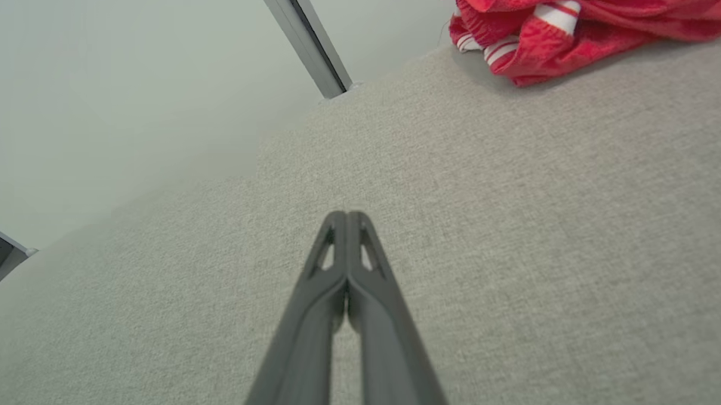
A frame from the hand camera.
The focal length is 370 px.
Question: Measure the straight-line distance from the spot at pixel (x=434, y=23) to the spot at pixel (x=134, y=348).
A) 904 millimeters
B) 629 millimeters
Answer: B

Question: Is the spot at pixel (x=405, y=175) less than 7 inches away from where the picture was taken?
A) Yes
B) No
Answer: B

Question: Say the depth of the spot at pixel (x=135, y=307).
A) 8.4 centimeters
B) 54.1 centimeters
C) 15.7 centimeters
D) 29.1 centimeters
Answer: D

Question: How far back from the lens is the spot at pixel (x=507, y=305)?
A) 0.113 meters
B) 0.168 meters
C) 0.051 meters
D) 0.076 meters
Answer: B

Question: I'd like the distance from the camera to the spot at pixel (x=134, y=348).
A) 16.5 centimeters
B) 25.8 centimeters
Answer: B

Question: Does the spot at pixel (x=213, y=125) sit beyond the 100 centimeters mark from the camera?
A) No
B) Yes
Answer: A

